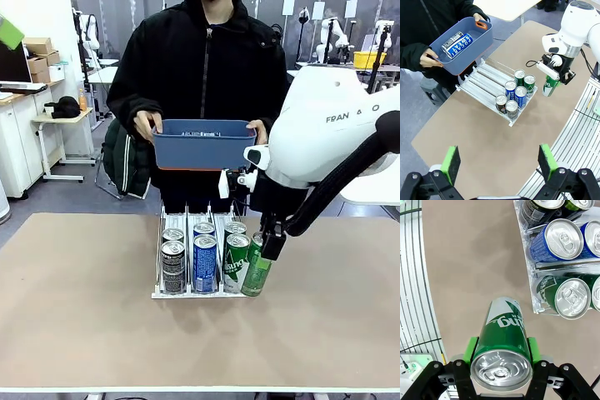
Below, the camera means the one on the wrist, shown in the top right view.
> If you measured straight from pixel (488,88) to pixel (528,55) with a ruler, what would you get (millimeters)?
Approx. 325mm
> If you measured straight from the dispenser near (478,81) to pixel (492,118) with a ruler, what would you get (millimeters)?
Approx. 237mm
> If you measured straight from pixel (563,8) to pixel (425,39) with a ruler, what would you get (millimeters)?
Approx. 2901mm
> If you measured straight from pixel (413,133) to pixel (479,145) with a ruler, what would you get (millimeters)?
Approx. 1454mm
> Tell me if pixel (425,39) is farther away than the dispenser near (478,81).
No
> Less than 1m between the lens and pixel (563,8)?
No
